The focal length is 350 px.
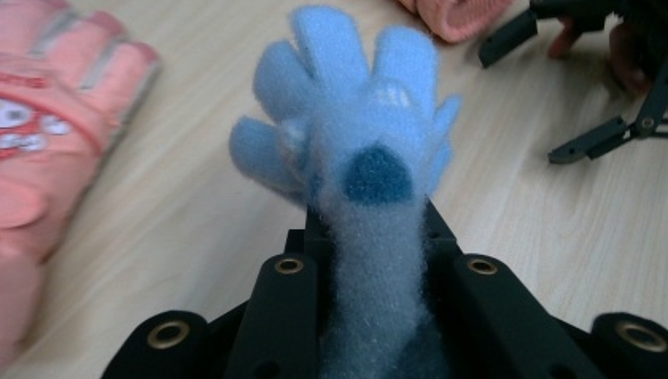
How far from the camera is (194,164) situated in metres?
0.198

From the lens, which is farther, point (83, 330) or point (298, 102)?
point (83, 330)

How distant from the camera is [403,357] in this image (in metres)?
0.069

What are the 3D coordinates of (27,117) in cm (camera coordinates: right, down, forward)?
(-14.5, -3.4, 16.2)

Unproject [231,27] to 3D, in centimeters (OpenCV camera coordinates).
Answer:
(-7.4, -11.6, 24.7)

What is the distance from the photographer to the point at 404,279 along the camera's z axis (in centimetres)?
7.8

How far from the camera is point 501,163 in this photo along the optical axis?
0.221 metres

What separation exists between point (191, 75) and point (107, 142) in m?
0.071

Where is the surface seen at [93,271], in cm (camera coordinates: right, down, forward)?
(-11.9, 4.0, 16.9)

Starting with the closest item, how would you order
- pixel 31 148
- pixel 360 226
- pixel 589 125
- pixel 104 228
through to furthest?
pixel 360 226, pixel 31 148, pixel 104 228, pixel 589 125

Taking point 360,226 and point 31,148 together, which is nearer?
point 360,226

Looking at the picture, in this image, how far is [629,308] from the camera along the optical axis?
18.8 cm

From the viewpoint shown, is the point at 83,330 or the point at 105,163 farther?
the point at 105,163

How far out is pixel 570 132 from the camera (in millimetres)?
237

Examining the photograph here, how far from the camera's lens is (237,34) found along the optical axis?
0.245 m

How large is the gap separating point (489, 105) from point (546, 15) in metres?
0.067

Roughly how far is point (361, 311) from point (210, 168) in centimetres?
15.1

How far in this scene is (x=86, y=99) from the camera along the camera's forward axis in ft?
0.583

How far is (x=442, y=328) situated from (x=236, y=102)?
0.190 meters

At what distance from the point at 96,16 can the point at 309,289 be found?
23.6cm

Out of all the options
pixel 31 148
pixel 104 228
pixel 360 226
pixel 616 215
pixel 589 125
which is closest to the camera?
pixel 360 226

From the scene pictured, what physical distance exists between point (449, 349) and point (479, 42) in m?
0.262

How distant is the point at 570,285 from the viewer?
190mm
